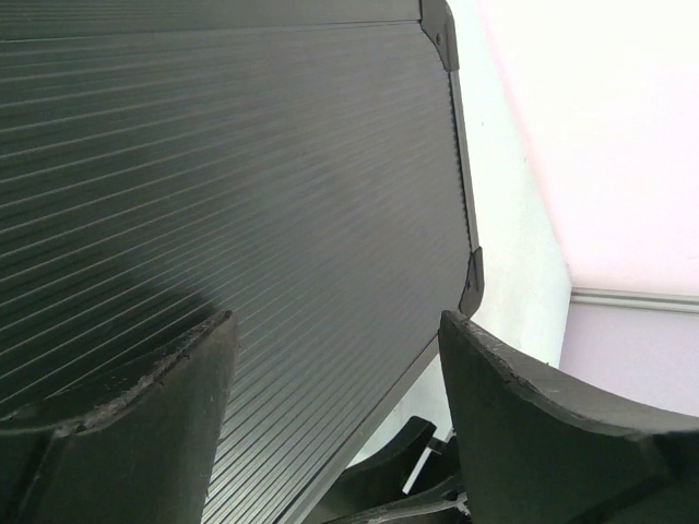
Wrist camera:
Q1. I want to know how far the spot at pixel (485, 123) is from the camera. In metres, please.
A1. The depth is 0.563 metres.

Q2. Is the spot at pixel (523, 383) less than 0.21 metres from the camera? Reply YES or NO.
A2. YES

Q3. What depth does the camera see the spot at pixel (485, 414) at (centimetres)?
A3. 10.2 centimetres from the camera.

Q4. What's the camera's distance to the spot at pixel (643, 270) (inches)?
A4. Roughly 35.7 inches.

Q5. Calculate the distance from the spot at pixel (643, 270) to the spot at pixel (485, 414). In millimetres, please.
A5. Straight line: 966 millimetres.

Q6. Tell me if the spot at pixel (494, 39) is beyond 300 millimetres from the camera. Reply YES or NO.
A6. YES

